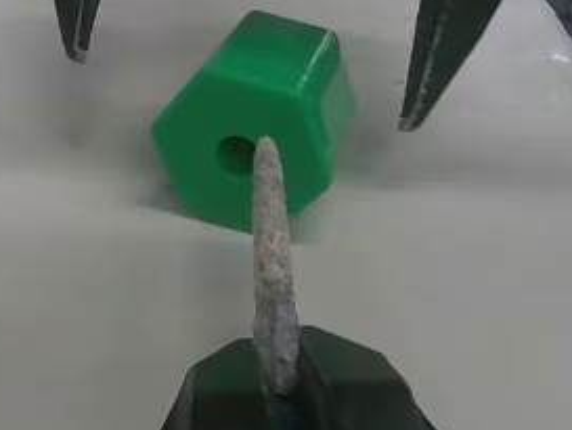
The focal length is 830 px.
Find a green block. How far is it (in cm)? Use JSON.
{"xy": [275, 80], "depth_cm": 13.3}
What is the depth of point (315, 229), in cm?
14.9
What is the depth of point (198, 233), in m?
0.146
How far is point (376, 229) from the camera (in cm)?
15.0
